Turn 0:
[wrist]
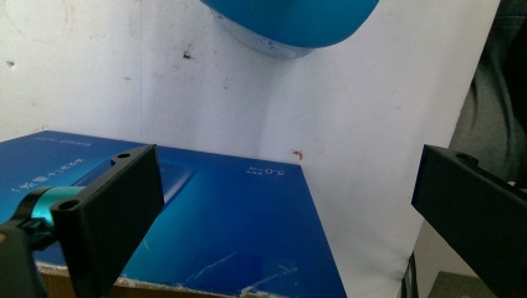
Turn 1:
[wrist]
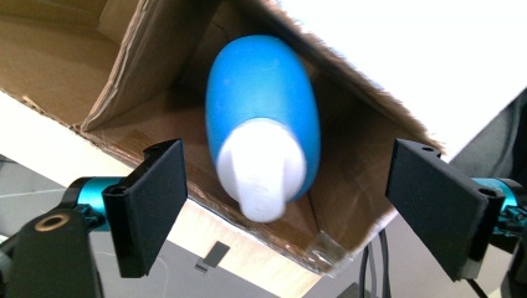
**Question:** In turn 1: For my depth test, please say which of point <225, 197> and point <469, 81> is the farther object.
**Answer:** point <469, 81>

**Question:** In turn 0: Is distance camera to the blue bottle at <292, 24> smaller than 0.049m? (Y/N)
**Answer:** N

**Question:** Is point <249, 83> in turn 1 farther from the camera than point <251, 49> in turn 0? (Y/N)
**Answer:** N

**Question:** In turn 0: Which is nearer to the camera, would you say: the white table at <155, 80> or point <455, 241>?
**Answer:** point <455, 241>

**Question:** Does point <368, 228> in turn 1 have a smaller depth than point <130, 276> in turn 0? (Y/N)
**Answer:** N

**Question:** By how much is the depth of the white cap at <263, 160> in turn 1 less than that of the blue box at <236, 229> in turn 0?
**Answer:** 0.044m

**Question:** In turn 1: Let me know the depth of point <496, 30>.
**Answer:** 0.258m

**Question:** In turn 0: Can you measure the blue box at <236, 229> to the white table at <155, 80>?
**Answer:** 0.165m

